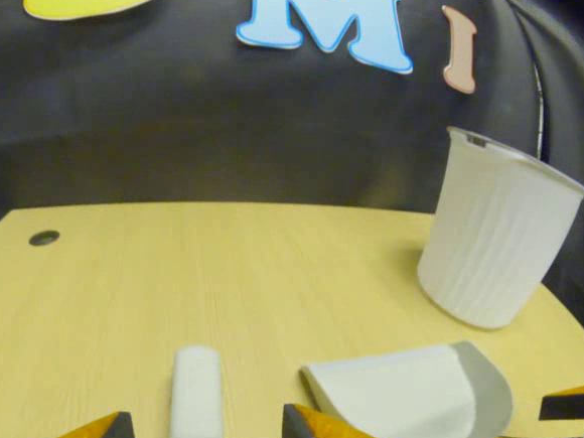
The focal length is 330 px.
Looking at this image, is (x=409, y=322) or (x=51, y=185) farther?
(x=51, y=185)

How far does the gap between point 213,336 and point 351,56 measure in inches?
18.92

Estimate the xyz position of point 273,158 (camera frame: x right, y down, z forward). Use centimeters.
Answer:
(-2.7, -11.3, 52.5)

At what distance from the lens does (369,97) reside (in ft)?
1.556

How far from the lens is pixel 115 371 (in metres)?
0.199

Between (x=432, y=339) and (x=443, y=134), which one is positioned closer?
(x=432, y=339)

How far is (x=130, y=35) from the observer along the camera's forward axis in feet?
1.228

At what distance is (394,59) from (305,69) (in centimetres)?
15.1

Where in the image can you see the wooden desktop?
[124, 308]

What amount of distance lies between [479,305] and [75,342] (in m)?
0.429

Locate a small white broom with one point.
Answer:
[196, 434]

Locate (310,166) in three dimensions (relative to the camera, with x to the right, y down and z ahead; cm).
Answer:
(3.4, -10.0, 53.9)

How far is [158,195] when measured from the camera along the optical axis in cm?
51.6

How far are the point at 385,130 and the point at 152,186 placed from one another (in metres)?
0.403

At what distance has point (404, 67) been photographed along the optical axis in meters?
0.454

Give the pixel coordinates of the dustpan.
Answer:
[411, 394]

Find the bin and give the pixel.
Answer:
[496, 228]

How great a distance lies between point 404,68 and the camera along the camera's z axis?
1.492 ft

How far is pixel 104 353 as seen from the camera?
0.699 feet

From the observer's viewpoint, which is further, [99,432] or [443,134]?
[443,134]

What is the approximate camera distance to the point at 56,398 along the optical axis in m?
0.157
